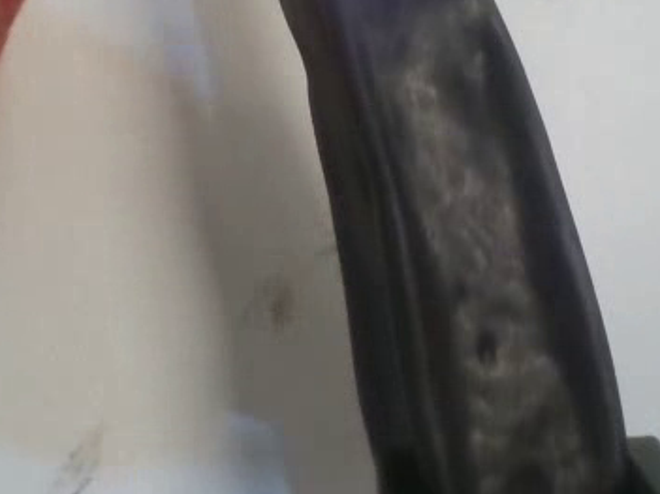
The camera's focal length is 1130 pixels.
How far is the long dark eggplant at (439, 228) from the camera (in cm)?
17.1
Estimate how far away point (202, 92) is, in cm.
25.0
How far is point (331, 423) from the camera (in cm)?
24.7
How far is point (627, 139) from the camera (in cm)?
27.4
